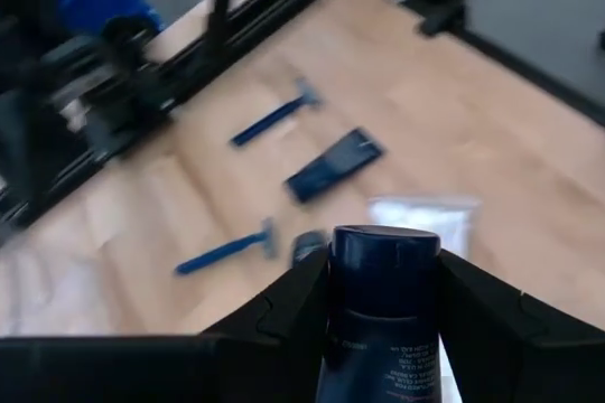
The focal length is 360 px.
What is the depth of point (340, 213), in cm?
35.2
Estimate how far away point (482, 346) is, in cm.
7.3
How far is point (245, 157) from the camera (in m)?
0.419
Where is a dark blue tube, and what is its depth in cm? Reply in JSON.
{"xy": [381, 359], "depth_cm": 8.8}
